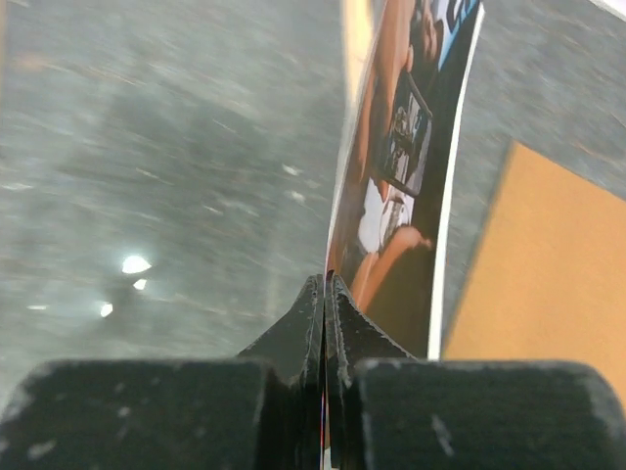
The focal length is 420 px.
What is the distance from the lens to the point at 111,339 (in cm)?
33.3

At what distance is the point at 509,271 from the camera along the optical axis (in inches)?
15.76

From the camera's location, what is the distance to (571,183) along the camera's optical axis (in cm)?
43.0

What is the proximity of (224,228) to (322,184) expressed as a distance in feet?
0.312

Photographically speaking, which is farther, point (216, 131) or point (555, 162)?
point (555, 162)

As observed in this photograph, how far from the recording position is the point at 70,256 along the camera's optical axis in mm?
338

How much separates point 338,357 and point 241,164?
1.031 ft

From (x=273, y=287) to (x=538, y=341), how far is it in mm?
258

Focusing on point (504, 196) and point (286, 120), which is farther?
point (504, 196)

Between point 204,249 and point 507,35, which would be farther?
point 507,35

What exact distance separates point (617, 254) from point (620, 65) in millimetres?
222

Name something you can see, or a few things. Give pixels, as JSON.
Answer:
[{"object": "white margin", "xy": [439, 284]}]

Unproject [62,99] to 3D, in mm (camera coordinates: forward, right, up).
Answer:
(356, -207, 112)

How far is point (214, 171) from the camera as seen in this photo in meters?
0.368

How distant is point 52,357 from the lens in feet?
1.064

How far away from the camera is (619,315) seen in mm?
415

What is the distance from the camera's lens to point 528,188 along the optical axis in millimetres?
420

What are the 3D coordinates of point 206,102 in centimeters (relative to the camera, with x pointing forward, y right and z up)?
(37.7, -9.3, 11.7)
